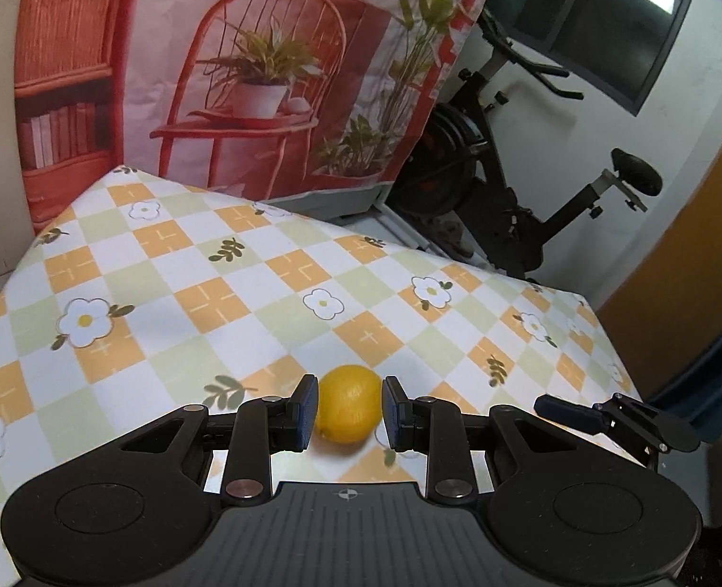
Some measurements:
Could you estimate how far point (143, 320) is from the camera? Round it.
Maybe 27 cm.
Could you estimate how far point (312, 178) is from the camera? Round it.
Maybe 103 cm.
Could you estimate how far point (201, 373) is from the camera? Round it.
Maybe 26 cm.
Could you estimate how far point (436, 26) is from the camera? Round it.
Maybe 85 cm.
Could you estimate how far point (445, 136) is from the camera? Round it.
Maybe 124 cm.
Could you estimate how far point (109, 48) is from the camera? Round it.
Maybe 37 cm.
